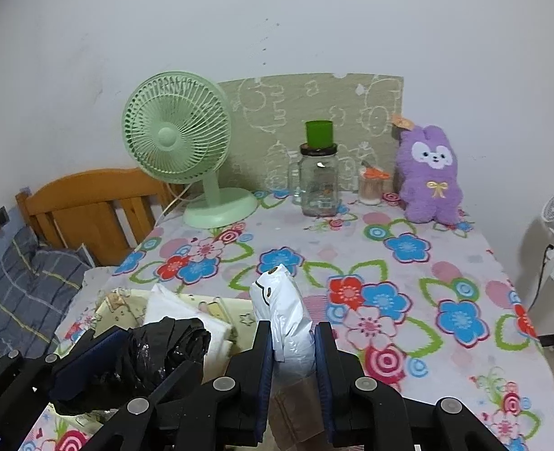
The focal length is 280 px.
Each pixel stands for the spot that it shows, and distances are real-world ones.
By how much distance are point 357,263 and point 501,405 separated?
0.301m

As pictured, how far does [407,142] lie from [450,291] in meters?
0.335

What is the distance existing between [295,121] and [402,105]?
248 mm

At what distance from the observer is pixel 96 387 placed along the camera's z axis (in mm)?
99

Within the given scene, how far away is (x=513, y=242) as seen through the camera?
0.617 meters

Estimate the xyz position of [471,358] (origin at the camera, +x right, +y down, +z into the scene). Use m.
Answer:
(0.229, 0.150, 0.241)

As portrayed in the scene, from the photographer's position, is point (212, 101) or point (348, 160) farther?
point (348, 160)

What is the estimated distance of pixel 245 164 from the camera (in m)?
0.696

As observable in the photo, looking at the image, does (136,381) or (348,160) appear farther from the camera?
(348,160)

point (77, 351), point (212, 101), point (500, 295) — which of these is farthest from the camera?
point (212, 101)

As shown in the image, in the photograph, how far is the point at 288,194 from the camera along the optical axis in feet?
2.228

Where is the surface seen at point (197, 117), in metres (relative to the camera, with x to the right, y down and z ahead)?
(-0.132, -0.181, 0.425)

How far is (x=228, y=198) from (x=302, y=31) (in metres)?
0.424

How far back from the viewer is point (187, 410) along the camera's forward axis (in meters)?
0.062

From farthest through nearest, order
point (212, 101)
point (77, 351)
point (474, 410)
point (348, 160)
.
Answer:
point (348, 160), point (212, 101), point (474, 410), point (77, 351)

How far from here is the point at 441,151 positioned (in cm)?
49.8

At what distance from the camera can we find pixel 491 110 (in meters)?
0.479

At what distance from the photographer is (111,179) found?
74.5 cm

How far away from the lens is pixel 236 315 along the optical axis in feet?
0.803

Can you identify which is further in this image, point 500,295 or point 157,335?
point 500,295

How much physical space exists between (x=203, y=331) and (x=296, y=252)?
1.124 ft

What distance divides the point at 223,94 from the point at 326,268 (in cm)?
33.2

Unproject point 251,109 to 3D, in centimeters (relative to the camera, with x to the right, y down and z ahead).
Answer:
(-6.2, -27.6, 62.2)
